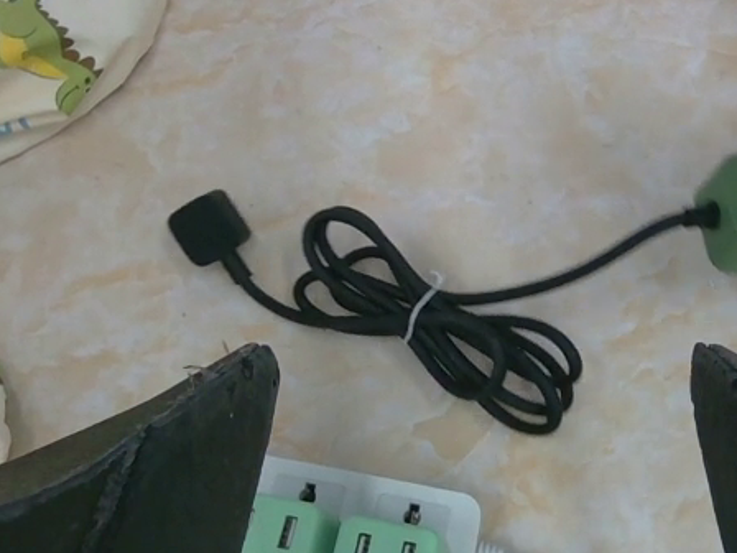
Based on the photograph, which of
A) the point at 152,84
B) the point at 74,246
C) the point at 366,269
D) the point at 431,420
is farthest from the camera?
the point at 152,84

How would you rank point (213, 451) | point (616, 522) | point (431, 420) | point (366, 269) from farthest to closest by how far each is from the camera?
point (366, 269) > point (431, 420) > point (616, 522) > point (213, 451)

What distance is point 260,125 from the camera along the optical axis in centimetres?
47.7

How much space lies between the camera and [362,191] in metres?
0.441

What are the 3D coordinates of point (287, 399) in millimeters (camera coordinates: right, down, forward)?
(-42, 65, 391)

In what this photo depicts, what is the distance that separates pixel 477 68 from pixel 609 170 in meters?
0.117

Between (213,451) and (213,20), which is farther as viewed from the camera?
(213,20)

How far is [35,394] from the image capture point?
1.370 ft

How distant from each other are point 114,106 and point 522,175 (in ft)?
0.910

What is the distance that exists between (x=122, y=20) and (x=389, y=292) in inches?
10.16

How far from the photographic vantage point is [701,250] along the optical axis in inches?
15.19

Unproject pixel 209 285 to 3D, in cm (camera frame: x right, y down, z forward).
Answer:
(-8.9, 0.5, 43.0)

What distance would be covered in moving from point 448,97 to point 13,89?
261 mm

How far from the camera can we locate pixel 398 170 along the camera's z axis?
0.444 meters

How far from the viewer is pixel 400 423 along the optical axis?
1.224ft

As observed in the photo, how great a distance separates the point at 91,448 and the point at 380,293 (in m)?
0.296

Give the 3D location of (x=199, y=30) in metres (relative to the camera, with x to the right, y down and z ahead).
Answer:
(-0.117, -0.174, 0.525)

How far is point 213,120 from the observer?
1.592 feet

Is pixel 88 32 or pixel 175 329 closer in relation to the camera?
pixel 175 329

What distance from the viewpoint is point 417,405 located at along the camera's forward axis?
37.6cm

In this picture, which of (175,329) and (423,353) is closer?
(423,353)

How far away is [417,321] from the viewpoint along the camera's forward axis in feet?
1.238

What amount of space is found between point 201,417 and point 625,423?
289 millimetres
